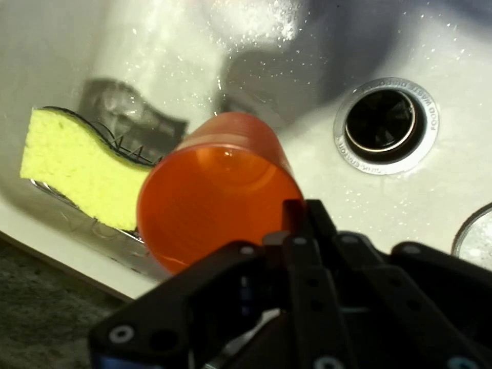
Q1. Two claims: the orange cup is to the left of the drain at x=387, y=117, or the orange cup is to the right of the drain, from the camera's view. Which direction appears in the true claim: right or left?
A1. left

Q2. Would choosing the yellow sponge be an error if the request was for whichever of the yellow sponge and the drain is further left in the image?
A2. no

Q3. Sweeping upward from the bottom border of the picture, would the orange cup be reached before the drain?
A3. yes

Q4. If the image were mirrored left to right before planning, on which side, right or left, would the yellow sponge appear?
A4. right

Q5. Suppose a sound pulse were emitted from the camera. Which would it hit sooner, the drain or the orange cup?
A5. the orange cup

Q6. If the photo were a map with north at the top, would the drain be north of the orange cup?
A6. yes

